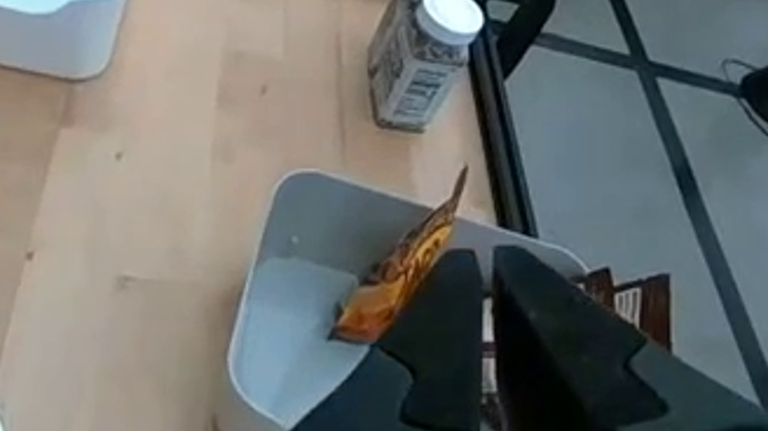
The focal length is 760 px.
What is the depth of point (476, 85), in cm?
62.6
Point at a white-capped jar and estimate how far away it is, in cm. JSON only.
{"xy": [424, 59], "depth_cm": 51.4}
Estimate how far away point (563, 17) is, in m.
2.295
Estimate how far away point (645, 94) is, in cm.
220.0
